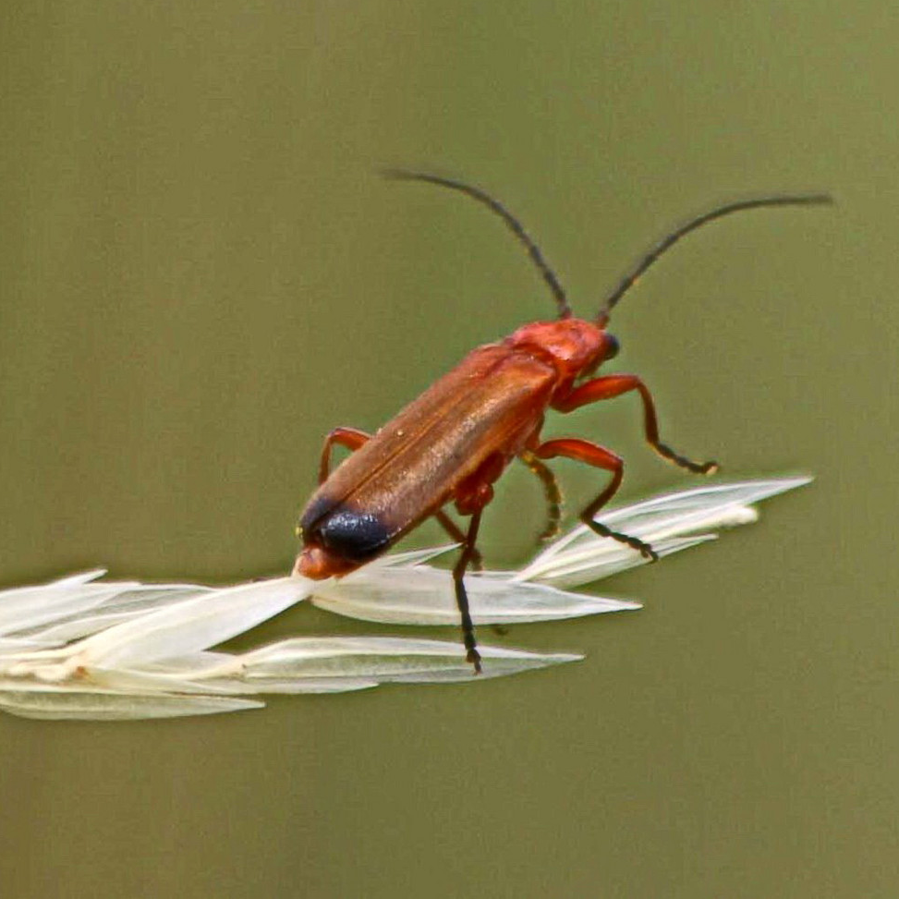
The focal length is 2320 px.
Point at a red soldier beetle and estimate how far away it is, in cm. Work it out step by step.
Position in the image: (487, 427)
Opposite edges: (303, 575), (829, 198)
Size in the image = sqrt((829 - 303)**2 + (575 - 198)**2) = 647 px
True size ~ 1.5 cm
Depth = focal length * true size / size in the image = 2320 * 1.5 / 647 = 5.4 cm
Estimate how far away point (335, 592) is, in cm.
4.3
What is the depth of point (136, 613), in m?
0.04
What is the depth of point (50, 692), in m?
0.04
